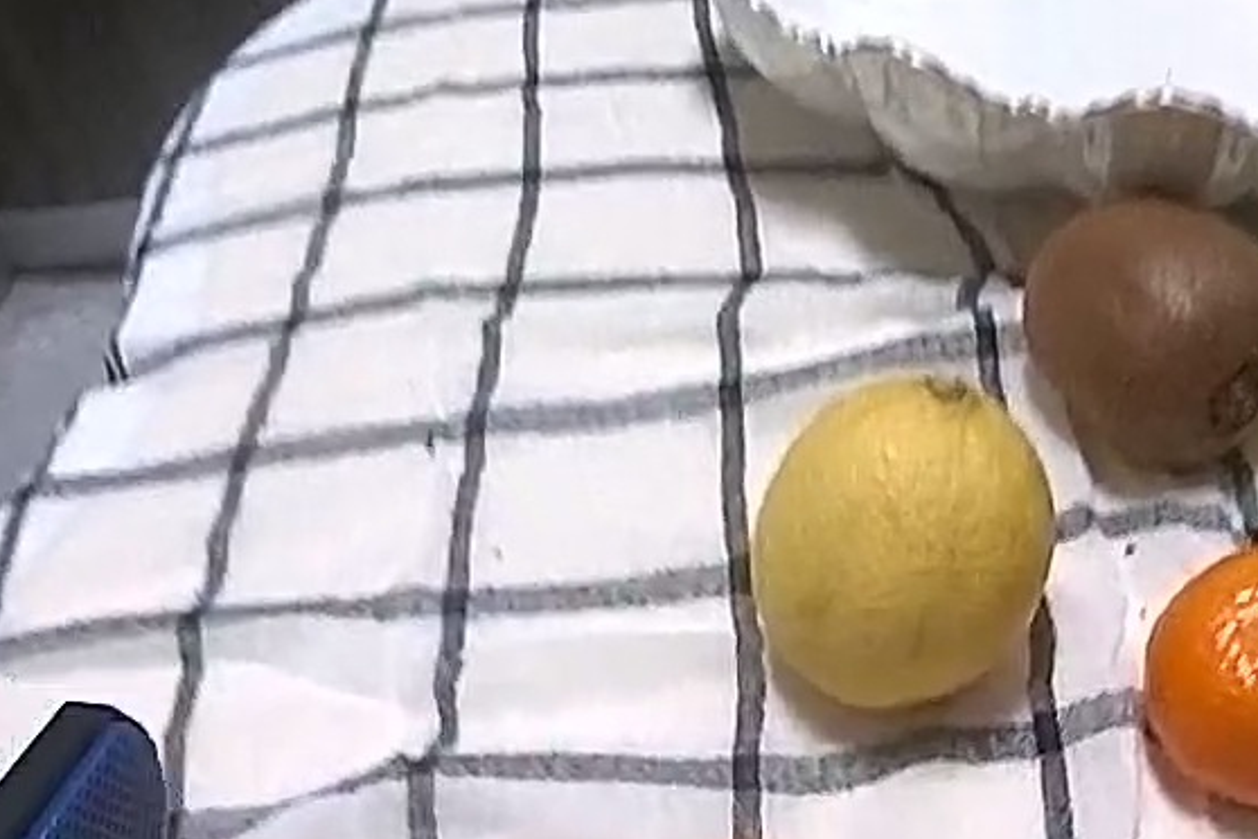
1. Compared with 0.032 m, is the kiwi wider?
yes
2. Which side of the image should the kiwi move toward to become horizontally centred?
left
